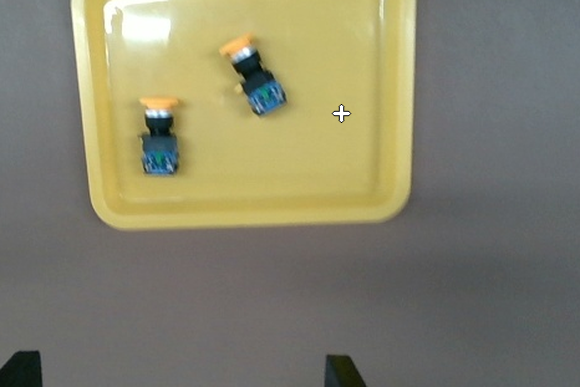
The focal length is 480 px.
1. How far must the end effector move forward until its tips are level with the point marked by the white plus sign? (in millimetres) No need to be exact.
356
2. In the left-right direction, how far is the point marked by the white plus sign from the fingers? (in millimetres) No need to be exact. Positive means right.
143
